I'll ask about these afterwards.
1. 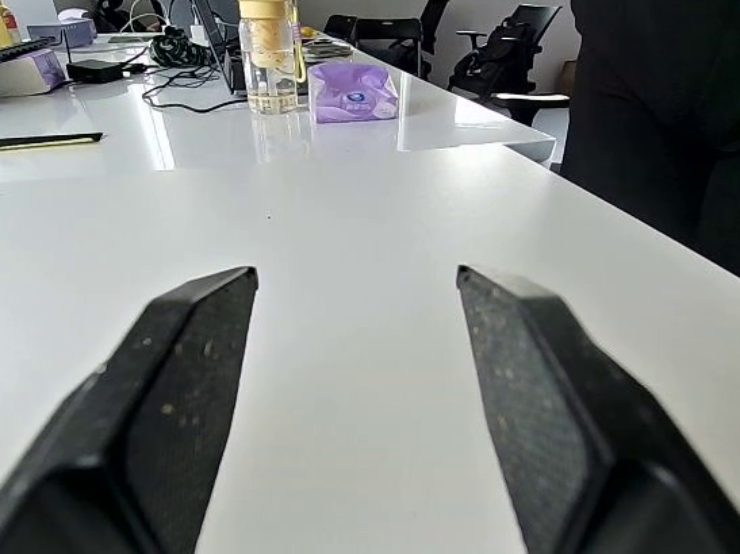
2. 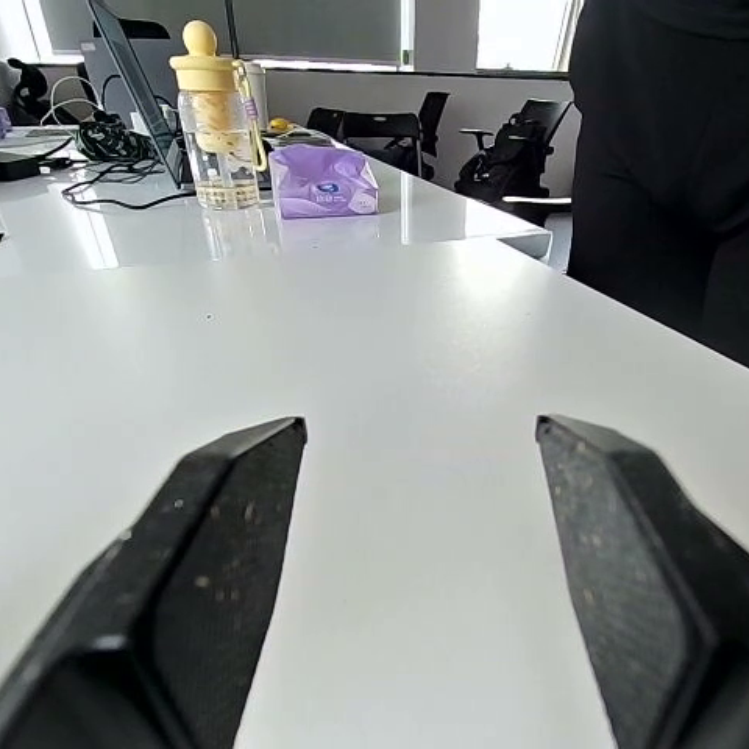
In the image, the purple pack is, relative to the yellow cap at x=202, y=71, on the right.
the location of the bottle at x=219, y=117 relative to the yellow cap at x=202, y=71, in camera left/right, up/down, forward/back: 0.6 centimetres to the right, 3.4 centimetres down and 3.0 centimetres forward
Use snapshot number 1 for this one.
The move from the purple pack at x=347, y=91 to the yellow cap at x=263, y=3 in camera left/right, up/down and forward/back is 10.8 centimetres to the left, 10.4 centimetres up and 2.7 centimetres back.
